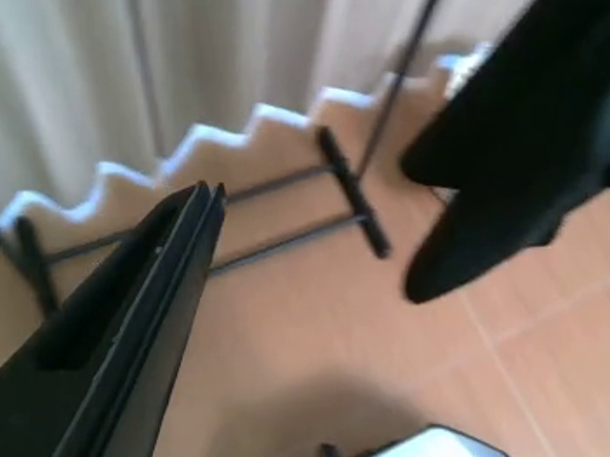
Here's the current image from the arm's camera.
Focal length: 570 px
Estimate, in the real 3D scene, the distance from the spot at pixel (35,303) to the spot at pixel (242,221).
~0.49 m
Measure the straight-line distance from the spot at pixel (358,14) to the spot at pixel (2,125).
About 0.82 m apart.
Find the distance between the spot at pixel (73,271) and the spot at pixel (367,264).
approx 0.69 m
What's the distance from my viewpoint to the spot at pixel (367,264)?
Looks like 1.47 m.
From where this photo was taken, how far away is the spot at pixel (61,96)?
That's 1.21 m.
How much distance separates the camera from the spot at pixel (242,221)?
1.48 m or so.
